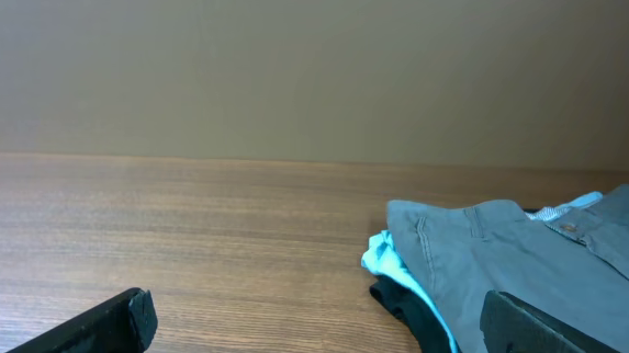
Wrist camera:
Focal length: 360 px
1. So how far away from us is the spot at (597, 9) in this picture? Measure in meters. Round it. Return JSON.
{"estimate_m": 0.49}
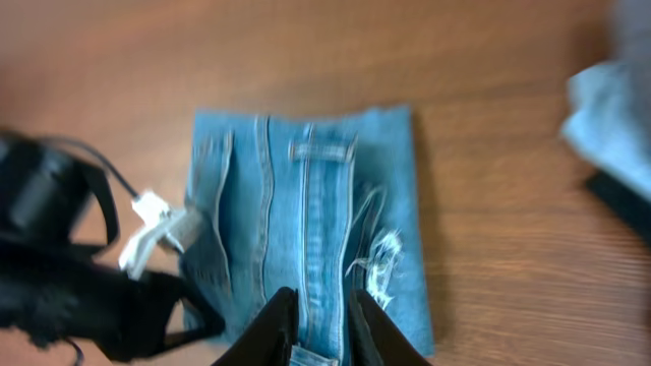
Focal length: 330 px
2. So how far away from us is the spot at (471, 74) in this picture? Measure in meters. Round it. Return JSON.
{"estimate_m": 0.30}
